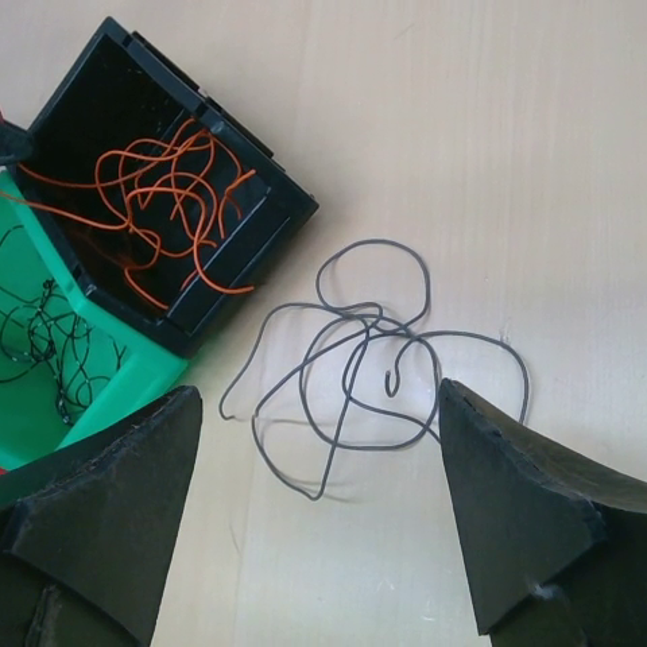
Is the black plastic bin near (123, 93) closer to the image's right edge than to its left edge?
Answer: No
If this photo were cut into a left photo and a right photo, which one, right or left, would the green plastic bin near (12, 425) mostly fit into?
Answer: Left
